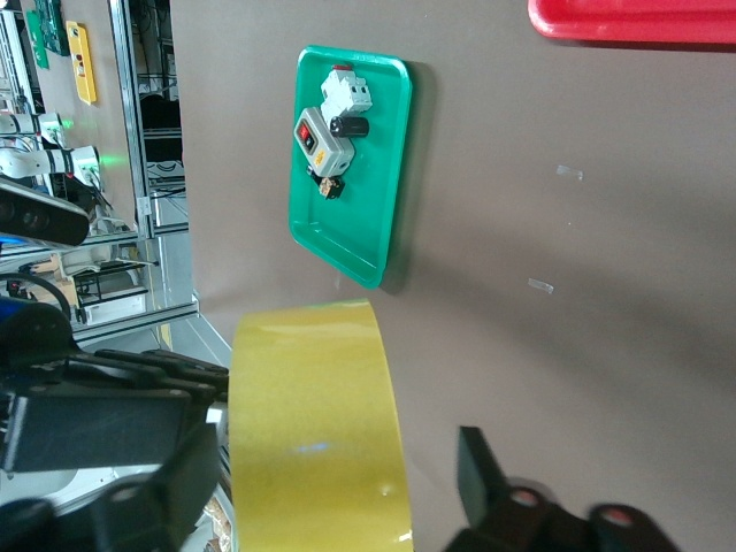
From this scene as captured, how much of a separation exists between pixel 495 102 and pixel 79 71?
7.675 ft

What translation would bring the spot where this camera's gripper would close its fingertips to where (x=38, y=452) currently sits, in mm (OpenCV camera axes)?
(-115, 7, 4)

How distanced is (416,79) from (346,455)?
0.552m

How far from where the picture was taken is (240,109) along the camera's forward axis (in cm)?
97.8

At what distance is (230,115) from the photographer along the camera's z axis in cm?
102.4

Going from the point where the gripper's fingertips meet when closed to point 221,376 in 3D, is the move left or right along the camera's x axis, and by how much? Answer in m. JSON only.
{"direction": "left", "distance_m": 0.060}

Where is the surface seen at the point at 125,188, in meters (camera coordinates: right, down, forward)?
(-1.099, -0.403, 1.982)

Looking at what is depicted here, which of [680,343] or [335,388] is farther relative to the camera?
[680,343]

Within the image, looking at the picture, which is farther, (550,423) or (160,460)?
(550,423)

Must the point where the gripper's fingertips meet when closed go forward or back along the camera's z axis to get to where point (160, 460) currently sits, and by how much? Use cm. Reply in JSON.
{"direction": "forward", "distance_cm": 2.3}

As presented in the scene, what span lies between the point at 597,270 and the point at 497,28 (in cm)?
28.3

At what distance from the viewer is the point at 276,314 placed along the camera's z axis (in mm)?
172

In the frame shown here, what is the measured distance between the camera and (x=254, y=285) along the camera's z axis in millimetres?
1113

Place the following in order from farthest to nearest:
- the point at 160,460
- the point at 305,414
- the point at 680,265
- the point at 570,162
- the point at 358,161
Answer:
the point at 358,161, the point at 570,162, the point at 680,265, the point at 160,460, the point at 305,414

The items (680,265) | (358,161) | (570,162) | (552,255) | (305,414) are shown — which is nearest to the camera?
(305,414)

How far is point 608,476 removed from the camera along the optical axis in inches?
19.29

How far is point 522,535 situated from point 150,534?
0.079 meters

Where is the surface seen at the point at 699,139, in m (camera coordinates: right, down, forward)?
(0.273, -0.115, 0.366)

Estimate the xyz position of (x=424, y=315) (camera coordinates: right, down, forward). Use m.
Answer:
(0.080, 0.056, 0.663)

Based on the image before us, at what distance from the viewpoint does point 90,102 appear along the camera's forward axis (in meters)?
2.126

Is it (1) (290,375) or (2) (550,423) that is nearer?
(1) (290,375)

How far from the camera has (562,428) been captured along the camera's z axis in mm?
522

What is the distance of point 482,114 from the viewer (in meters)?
0.518

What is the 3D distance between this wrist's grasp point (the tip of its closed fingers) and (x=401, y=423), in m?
0.632

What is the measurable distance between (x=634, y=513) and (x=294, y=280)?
2.884ft

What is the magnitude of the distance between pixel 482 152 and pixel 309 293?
19.53 inches

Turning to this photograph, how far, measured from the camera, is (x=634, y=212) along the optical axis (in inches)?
16.34
